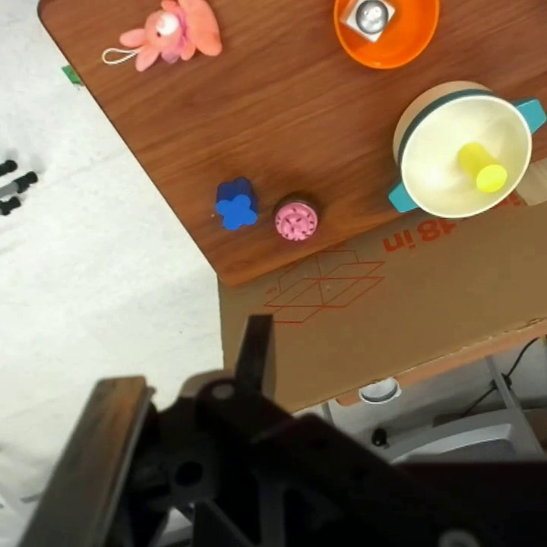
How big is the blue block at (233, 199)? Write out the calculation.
Real size ≈ 4.7 cm
Edge pixels: (228, 182), (243, 225)
Size in pixels = √((243 − 228)² + (225 − 182)²) = 46 px
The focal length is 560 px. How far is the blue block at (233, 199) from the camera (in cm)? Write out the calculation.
Depth = focal length × real size ÷ size in pixels = 560 × 4.7 ÷ 46 = 57.2 cm
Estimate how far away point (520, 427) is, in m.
1.439
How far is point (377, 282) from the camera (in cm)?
61.3
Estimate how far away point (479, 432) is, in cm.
146.4
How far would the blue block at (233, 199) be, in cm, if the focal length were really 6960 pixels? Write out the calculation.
Depth = focal length × real size ÷ size in pixels = 6960 × 4.7 ÷ 46 = 711.1 cm
